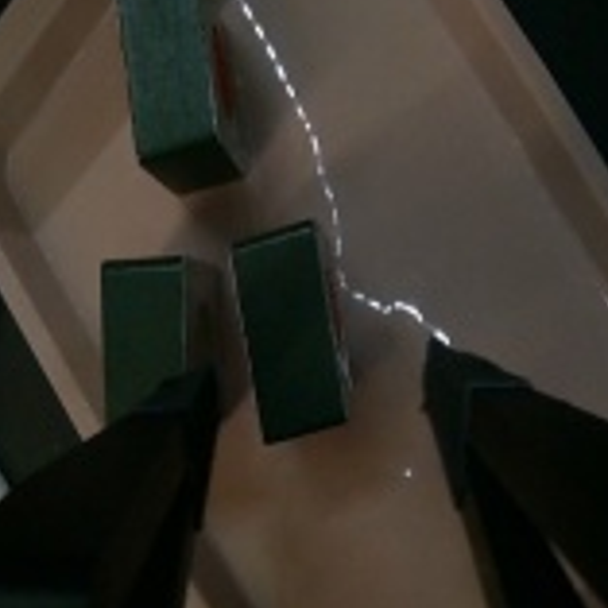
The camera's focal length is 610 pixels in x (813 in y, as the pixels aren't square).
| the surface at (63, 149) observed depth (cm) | 17.9 |
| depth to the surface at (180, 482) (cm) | 11.4 |
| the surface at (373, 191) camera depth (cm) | 17.4 |
